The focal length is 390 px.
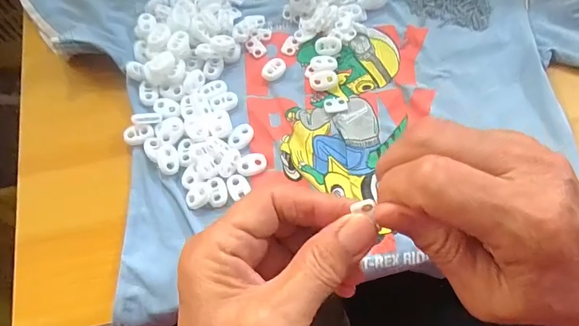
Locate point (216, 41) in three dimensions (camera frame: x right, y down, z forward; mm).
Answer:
(-60, -99, 322)

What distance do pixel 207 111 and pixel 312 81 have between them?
0.088m

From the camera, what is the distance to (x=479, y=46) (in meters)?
0.333

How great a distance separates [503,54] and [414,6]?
85mm

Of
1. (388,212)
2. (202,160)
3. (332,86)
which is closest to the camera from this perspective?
(388,212)

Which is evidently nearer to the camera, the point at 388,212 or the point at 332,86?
the point at 388,212

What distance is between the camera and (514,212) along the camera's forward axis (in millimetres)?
143

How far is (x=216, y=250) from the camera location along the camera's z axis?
6.67 inches

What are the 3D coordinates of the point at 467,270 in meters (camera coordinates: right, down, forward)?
(0.076, 0.046, 0.168)

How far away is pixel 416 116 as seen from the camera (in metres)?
0.311

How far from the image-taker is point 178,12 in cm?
33.3

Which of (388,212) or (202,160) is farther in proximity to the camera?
(202,160)

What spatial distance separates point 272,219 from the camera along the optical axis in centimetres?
18.1

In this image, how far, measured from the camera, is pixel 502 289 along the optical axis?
0.162 meters

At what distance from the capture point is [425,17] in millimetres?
346

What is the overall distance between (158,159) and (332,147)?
13.1 centimetres

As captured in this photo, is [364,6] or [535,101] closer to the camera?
[535,101]

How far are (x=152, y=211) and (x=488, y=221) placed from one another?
224mm

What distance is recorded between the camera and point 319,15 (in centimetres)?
33.5

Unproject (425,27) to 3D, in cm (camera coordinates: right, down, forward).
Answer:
(11.8, -11.7, 34.1)

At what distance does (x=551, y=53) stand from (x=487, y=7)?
0.067 m

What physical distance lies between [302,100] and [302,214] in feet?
0.517

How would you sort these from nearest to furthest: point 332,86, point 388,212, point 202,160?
point 388,212
point 202,160
point 332,86
